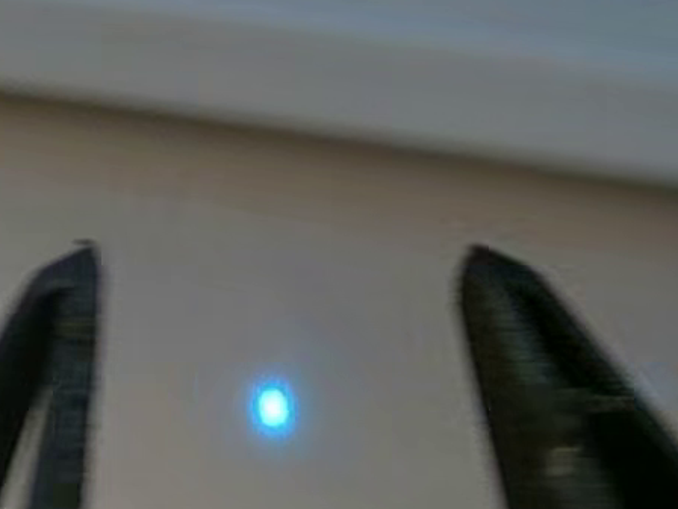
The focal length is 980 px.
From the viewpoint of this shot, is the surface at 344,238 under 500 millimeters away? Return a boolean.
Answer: true
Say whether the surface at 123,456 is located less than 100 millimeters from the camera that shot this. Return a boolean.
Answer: false
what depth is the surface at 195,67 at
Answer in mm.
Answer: about 266 millimeters
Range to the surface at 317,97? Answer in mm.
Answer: about 269 millimeters
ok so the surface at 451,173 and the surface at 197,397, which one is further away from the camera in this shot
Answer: the surface at 451,173
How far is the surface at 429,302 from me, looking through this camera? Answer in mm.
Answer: about 274 millimeters
